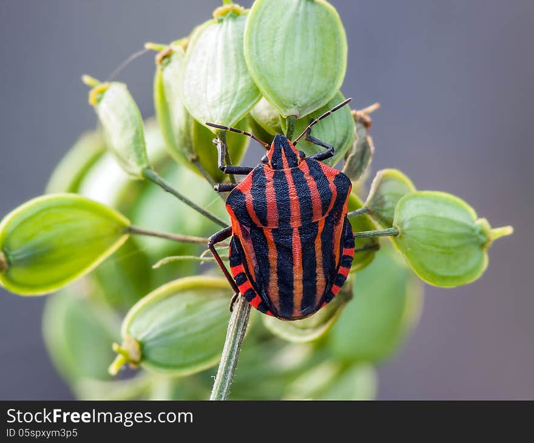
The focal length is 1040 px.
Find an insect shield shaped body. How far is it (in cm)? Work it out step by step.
Location: (288, 230)
Edges: (284, 319), (314, 121)
Size in pixels = √((314 - 284)² + (319 - 121)²) = 200 px
Real size ≈ 1.0 cm
Distance = focal length × real size / size in pixels = 1040 × 1.0 / 200 = 5.2 cm
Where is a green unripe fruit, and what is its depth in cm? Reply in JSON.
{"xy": [177, 327], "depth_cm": 5.8}
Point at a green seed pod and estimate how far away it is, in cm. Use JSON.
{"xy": [173, 104], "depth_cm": 5.9}
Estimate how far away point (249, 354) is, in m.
0.07
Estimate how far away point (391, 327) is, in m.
0.08
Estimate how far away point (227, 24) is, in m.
0.06
